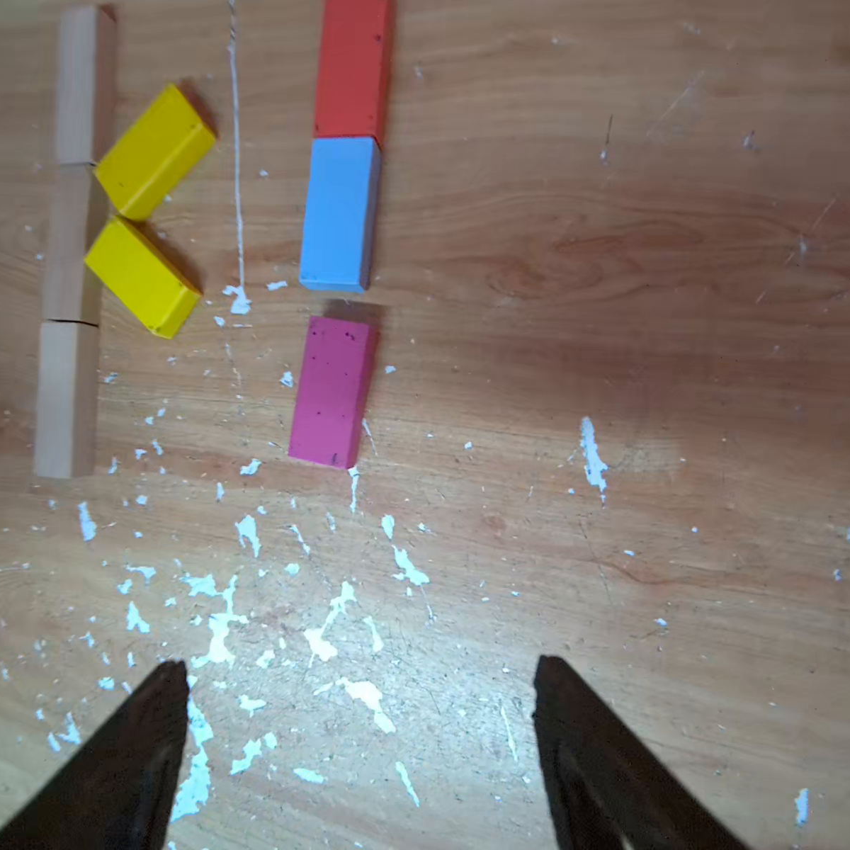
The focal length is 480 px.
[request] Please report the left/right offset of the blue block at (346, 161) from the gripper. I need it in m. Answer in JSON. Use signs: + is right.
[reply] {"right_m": -0.009}
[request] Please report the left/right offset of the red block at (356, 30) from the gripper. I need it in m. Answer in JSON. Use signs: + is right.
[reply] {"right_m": -0.005}
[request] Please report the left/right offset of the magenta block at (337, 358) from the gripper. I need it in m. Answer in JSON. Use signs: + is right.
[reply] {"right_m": -0.013}
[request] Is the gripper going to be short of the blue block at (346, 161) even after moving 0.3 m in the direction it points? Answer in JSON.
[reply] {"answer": false}
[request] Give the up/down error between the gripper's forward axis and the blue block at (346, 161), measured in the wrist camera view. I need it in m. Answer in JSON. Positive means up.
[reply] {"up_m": 0.087}
